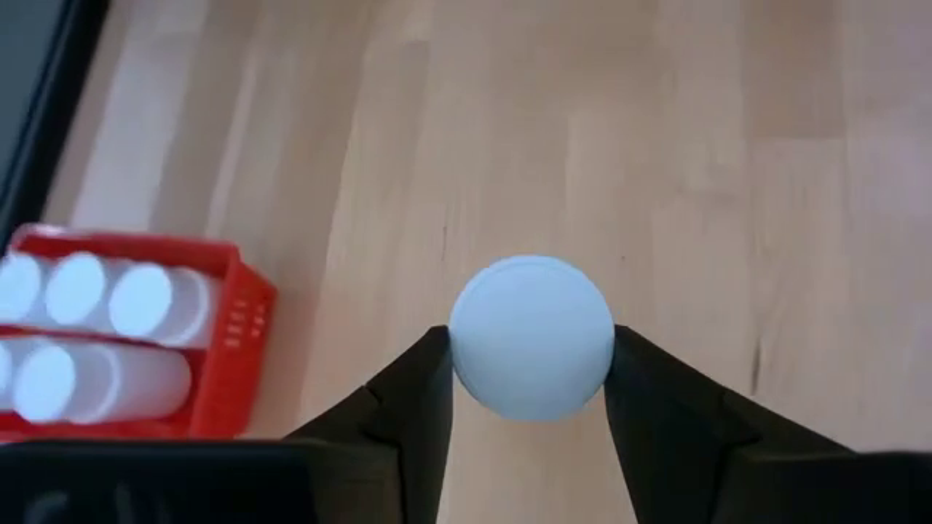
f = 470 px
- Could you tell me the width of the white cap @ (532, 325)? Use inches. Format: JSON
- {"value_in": 1.3}
